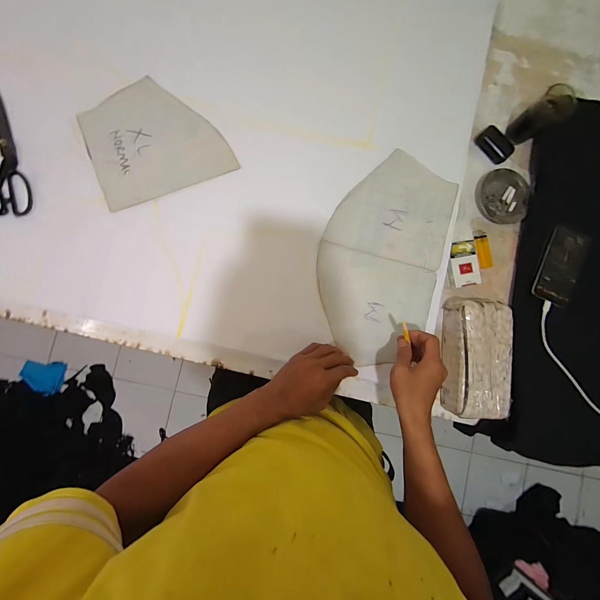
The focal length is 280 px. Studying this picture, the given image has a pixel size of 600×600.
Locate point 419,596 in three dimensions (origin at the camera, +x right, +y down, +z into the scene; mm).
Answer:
(92, 228, 214)

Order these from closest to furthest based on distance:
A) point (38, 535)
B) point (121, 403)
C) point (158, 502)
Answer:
point (38, 535), point (158, 502), point (121, 403)

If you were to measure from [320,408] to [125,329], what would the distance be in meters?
0.402

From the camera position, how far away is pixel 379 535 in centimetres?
25.5

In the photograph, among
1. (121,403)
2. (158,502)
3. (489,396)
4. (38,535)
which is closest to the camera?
(38,535)

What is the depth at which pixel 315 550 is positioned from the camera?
233mm

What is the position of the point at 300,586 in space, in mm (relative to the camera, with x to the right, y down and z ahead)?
(0, 211, 206)

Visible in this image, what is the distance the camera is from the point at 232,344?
528mm

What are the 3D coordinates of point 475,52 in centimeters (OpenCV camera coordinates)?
(35.0, -49.2, 55.5)

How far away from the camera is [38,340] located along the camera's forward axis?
4.319 ft

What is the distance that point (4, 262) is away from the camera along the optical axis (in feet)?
1.729

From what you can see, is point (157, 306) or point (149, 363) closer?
point (157, 306)

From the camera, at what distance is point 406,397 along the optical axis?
413mm

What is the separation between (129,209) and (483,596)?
77.3 cm

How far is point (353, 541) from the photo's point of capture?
243 mm

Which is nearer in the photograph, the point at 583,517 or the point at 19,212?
the point at 19,212

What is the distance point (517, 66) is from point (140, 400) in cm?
176.1

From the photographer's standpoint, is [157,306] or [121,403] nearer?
[157,306]

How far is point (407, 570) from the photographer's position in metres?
0.232

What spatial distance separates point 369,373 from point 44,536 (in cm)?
46.3

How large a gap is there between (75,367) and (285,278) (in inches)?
53.34

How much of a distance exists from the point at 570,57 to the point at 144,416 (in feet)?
6.197

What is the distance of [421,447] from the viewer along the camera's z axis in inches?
15.51
